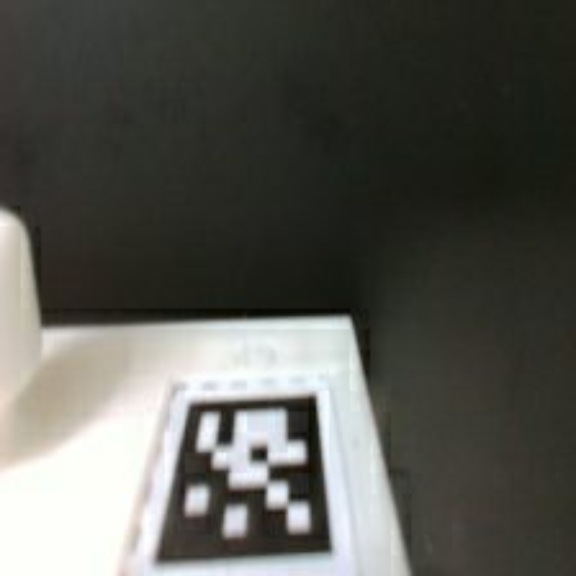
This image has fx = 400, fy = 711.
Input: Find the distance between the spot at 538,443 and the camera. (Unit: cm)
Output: Close to 10.4cm.
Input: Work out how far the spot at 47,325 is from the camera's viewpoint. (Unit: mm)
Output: Maybe 98mm.
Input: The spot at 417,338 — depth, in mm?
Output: Its depth is about 99mm.
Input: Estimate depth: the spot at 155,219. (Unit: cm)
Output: About 9.4cm from the camera.
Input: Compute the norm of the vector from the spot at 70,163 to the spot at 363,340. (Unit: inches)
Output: They're about 2.8in apart.
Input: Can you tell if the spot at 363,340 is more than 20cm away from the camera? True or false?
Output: False.
